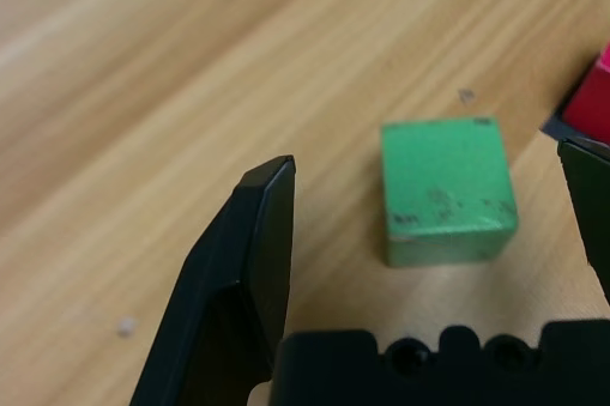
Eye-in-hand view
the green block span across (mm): 39
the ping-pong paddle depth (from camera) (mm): no ping-pong paddle in this image
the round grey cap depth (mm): not in frame
